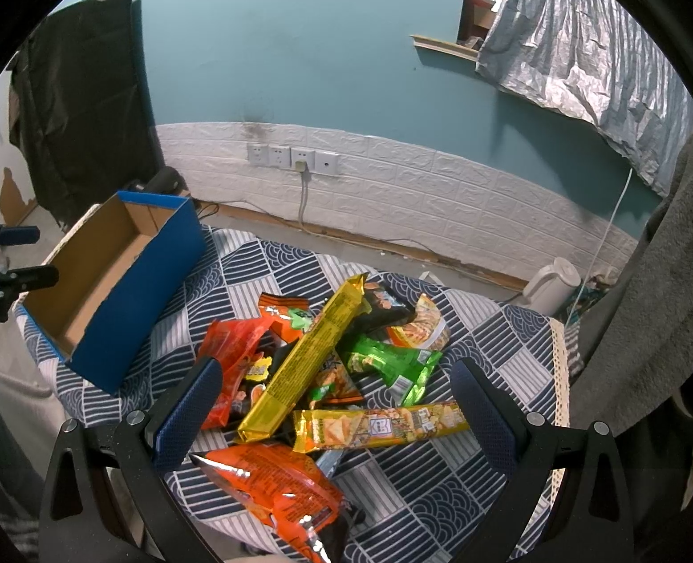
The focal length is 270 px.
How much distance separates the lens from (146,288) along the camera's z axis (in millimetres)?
302

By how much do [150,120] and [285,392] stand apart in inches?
47.61

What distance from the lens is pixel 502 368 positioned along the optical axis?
342 millimetres

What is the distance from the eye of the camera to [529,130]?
1.745 feet

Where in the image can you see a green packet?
(390, 360)

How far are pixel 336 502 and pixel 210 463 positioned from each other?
0.11 metres

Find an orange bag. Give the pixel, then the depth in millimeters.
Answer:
(277, 481), 175 millimeters

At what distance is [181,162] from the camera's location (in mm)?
936

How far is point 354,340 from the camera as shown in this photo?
1.024 feet

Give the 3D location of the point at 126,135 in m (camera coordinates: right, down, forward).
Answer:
(-0.853, -0.579, 0.696)

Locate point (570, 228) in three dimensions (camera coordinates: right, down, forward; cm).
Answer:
(75.0, -17.6, 67.6)

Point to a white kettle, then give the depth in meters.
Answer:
(549,284), 0.685 meters

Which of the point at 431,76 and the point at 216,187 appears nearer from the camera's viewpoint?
the point at 431,76

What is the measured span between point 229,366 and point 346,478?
0.589 feet

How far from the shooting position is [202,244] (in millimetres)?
420

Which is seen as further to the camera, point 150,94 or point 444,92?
point 150,94

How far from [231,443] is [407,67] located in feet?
2.71

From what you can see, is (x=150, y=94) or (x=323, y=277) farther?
(x=150, y=94)

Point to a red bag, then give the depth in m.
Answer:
(233, 352), 0.271 m

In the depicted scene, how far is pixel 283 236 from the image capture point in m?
1.01

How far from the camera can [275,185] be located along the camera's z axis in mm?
926

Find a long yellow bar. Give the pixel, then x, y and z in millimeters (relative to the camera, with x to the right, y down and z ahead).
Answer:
[305, 364], at (-38, 79, 249)
